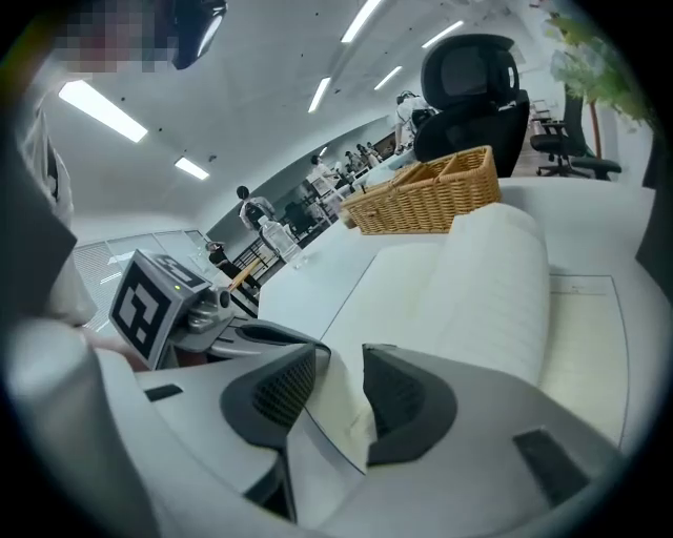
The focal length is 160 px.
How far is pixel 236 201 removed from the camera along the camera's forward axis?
3.619m

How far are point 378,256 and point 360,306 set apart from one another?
0.362 ft

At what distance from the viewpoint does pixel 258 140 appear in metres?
3.143

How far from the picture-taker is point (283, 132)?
3327mm

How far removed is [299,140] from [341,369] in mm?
5096

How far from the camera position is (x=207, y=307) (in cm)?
11.7

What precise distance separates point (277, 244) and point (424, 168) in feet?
1.425

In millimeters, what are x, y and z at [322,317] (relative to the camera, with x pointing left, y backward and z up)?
(26, -249, -86)

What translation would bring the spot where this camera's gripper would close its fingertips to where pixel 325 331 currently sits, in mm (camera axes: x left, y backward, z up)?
(12, -113, -43)

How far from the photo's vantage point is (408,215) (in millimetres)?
253

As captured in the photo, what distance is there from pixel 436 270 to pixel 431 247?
0.052m

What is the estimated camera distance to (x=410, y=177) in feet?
0.806

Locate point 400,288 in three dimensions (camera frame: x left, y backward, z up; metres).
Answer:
(-0.082, -0.199, -0.030)

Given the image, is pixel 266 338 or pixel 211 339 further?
pixel 266 338

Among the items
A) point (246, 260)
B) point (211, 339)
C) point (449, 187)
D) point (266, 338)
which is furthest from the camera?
point (246, 260)

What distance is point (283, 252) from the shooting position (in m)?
0.480

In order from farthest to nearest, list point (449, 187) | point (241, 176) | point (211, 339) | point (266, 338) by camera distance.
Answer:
point (241, 176) > point (449, 187) > point (266, 338) > point (211, 339)

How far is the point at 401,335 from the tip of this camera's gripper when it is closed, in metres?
0.086

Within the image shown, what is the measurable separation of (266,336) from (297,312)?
16.3 centimetres

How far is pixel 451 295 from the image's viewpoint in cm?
14.5

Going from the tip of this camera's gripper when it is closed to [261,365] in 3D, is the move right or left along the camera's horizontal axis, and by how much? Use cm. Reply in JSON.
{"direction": "left", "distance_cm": 3.1}

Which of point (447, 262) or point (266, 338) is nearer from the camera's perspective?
point (266, 338)

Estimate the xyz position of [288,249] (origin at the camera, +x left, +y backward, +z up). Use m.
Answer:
(0.156, -0.482, 0.051)

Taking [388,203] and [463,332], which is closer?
[463,332]

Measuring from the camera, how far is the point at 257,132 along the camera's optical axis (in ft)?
9.933

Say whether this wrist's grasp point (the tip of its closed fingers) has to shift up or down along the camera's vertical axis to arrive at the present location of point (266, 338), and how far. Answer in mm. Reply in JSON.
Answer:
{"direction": "down", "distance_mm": 21}

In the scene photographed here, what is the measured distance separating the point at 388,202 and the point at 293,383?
0.924 ft
